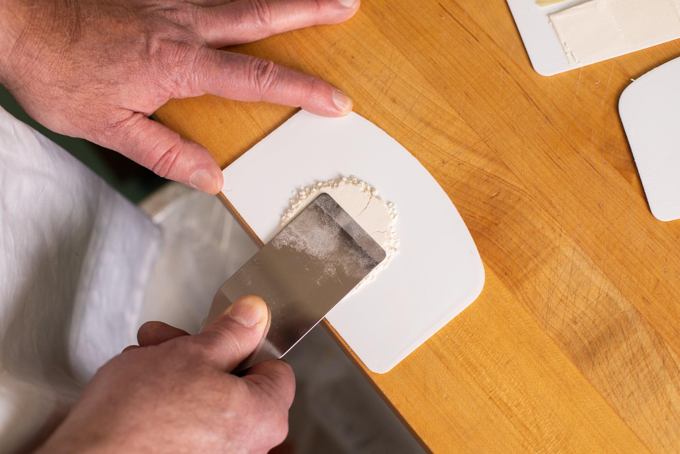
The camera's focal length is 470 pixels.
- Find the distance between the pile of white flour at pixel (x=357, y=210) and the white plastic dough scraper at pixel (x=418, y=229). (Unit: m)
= 0.030
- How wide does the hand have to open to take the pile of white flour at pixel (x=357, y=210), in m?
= 0.052
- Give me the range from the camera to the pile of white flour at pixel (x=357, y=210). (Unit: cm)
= 22.2
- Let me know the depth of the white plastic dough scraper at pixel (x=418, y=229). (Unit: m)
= 0.221
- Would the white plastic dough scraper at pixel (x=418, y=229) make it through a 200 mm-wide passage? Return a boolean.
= True
